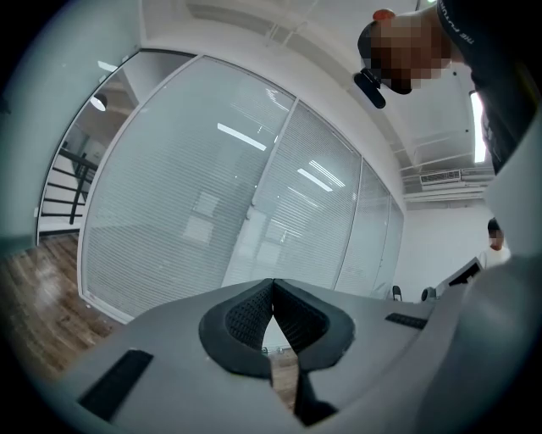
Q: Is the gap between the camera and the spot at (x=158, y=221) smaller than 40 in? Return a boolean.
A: true
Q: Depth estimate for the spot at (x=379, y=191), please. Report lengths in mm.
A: about 1614 mm
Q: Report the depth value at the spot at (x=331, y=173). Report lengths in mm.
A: about 1168 mm
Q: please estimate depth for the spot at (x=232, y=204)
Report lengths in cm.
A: about 80 cm
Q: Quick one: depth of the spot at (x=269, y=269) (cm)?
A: about 90 cm
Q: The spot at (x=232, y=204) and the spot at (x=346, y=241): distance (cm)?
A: about 119 cm
